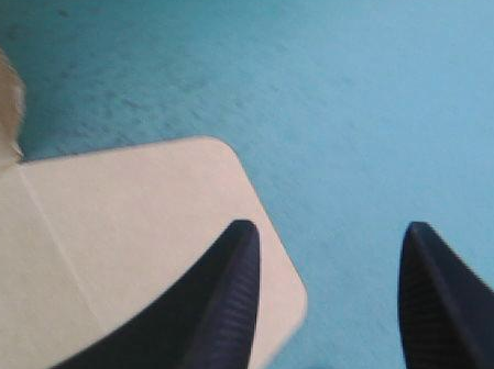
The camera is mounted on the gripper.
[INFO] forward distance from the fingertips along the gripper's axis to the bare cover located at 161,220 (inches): 5.8
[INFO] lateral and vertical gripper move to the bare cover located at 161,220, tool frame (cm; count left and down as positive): [8.8, 8.0]
